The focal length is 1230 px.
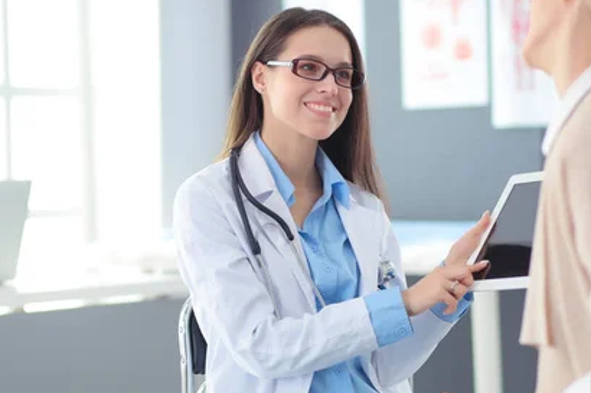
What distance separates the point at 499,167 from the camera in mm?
4905

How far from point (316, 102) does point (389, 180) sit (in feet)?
9.58

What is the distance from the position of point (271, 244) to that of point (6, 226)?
48.1 inches

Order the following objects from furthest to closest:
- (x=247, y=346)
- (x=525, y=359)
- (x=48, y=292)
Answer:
(x=525, y=359)
(x=48, y=292)
(x=247, y=346)

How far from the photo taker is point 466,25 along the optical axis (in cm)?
503

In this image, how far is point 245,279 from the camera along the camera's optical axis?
82.3 inches

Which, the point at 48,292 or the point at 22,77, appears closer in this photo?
the point at 48,292

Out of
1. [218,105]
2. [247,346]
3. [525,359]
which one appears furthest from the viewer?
[218,105]

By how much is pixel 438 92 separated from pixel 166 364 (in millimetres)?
2121

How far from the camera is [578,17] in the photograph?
1416 millimetres

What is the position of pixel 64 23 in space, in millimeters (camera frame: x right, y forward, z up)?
(-1010, 5357, 755)

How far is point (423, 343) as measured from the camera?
224 centimetres

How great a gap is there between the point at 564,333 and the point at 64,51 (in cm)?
429

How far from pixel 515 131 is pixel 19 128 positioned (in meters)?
2.05

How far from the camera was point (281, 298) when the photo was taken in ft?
7.02

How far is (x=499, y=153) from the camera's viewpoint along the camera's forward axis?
4906mm

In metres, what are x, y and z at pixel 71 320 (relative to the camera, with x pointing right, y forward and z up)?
(-0.59, 3.23, -0.33)

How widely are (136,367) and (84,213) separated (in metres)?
2.11

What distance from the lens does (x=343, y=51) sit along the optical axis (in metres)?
2.35

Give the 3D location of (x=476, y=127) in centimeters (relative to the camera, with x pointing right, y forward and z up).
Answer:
(73, 498, 28)

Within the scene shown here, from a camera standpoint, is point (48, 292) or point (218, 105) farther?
point (218, 105)

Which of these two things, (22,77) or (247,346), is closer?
(247,346)

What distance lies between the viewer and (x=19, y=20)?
5.17 meters
